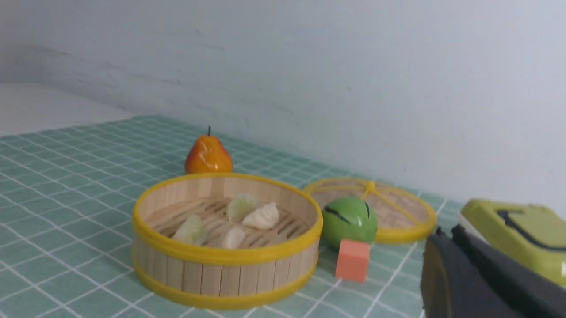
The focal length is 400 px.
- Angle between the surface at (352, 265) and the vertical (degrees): 7 degrees
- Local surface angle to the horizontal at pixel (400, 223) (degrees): 21 degrees
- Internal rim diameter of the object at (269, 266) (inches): 8 in
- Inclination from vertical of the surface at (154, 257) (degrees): 2 degrees
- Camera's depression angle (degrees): 19 degrees
